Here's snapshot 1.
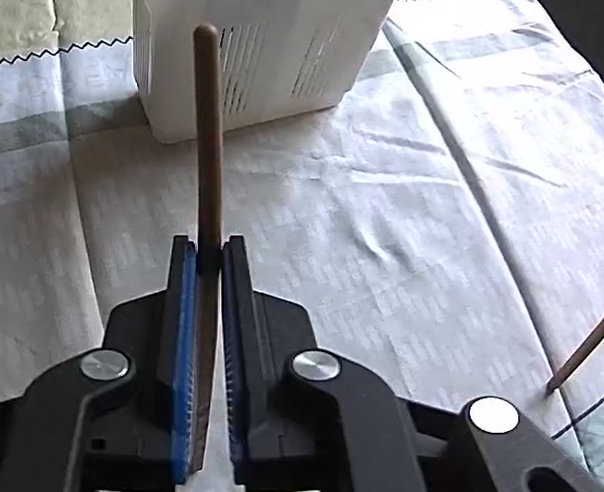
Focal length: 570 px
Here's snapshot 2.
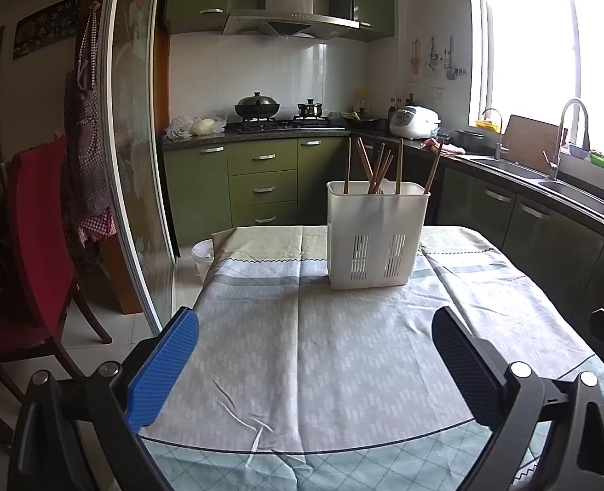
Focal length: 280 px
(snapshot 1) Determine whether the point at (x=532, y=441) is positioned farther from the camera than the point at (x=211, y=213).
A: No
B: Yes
A
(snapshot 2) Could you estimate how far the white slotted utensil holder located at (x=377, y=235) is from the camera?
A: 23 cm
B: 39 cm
B
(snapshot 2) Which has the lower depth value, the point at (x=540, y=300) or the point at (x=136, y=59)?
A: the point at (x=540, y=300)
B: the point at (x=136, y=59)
A
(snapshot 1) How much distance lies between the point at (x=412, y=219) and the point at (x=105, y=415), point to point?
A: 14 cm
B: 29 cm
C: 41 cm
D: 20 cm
B
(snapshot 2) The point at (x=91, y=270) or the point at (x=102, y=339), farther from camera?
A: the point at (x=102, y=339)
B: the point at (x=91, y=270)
B
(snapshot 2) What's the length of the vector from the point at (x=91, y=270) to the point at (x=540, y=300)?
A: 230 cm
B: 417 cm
A
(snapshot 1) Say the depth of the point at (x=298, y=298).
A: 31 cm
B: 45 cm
A
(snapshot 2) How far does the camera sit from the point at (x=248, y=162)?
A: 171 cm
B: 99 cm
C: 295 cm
A
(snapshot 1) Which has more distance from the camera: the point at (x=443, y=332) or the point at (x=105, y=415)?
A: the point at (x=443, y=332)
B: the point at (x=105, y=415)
A
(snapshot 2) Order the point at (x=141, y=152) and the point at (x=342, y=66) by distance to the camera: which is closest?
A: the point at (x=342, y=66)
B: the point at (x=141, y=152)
B
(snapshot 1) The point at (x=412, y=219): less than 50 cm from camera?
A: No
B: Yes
B
